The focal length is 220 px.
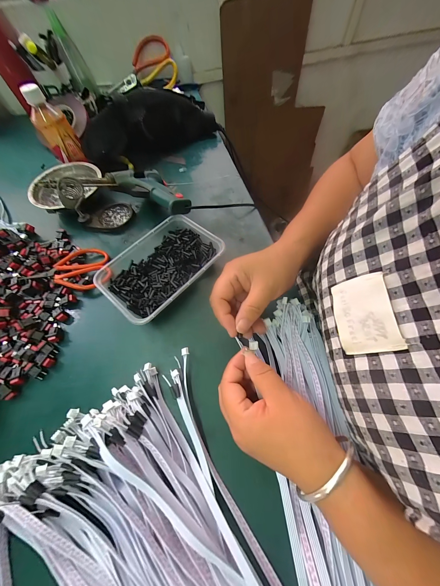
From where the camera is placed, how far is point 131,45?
57.2cm

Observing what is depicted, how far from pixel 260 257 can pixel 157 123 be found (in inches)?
16.63

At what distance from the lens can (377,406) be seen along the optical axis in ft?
0.47

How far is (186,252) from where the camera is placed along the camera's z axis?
329mm

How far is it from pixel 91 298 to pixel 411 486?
1.250ft

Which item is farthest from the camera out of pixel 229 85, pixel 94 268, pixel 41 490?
pixel 229 85

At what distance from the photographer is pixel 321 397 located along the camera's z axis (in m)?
0.23

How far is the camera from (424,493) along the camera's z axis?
0.397ft

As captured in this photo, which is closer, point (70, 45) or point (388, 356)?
point (388, 356)

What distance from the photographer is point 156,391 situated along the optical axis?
25.4 cm

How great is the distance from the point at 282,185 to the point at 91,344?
99.0cm

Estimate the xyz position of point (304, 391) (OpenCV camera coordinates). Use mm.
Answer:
(88, 103, 225)

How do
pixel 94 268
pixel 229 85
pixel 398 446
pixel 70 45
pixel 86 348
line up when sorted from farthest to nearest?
pixel 229 85
pixel 70 45
pixel 94 268
pixel 86 348
pixel 398 446

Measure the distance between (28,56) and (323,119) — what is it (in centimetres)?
83.0

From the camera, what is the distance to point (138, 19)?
50.4 centimetres

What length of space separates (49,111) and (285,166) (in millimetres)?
779

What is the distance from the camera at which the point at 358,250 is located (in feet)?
0.58

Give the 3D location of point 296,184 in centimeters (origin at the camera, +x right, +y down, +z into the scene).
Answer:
(35.0, -49.3, 98.7)

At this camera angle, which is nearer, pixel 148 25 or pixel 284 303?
pixel 284 303

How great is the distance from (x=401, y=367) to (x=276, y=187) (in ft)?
3.24

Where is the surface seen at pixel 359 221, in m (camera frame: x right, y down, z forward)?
(0.120, -0.061, 0.186)

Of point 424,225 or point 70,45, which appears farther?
point 70,45

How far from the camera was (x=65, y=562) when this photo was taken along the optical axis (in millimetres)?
186
